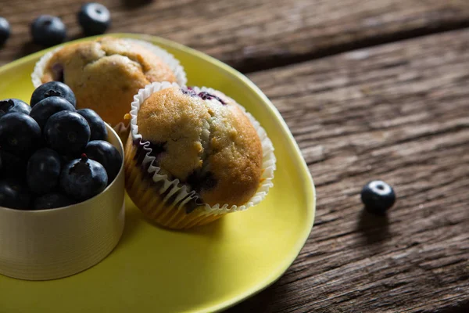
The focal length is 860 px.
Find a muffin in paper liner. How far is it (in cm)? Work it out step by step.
Pixel: (144, 44)
Edge pixels: (31, 75), (184, 72)
Apparent span = sqrt((184 - 31)^2 + (75 - 72)^2) = 153 px
Real span ≈ 6.2 cm
Depth = focal length * real span / apparent span = 860 * 6.2 / 153 = 34.8 cm
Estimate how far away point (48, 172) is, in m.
0.265
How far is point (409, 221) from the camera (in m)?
0.336
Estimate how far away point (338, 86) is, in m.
0.400
